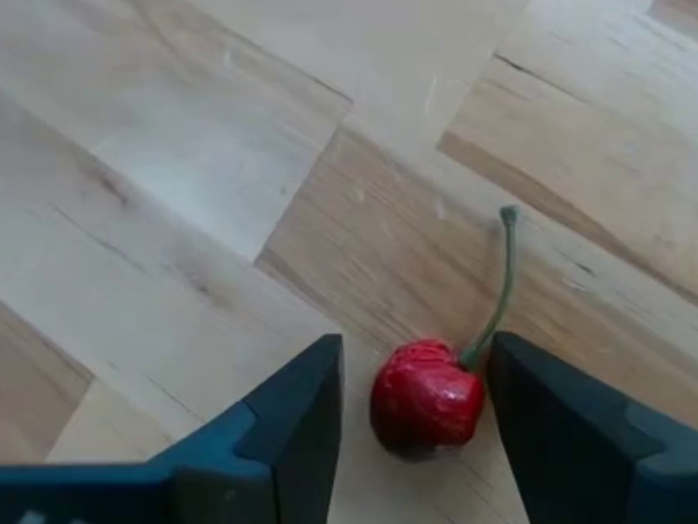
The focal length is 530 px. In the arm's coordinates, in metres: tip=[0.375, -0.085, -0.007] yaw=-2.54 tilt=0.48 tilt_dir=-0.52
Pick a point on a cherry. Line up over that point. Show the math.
Cherry: at (426, 400)
Where the gripper would land: (429, 358)
Gap right in the picture ≈ 0.000 m
Gap up in the picture ≈ -0.007 m
Picture right, in the arm's axes = (cos(yaw), sin(yaw)) = (cos(-2.54), sin(-2.54)) = (-0.824, -0.566)
Picture up, in the arm's axes = (-sin(yaw), cos(yaw)) = (0.566, -0.824)
Move = gap right × picture right + gap up × picture up = 0.000 × (-0.824, -0.566) + (-0.007) × (0.566, -0.824) = (-0.004, 0.006) m
Goal = tip + move = (0.375, -0.085) + (-0.004, 0.006) = (0.371, -0.079) m
Length of the move = √((-0.004)² + 0.006²) = 0.007 m
Lined up before the move (within 0.02 m)? 0.007 < 0.02, so yes
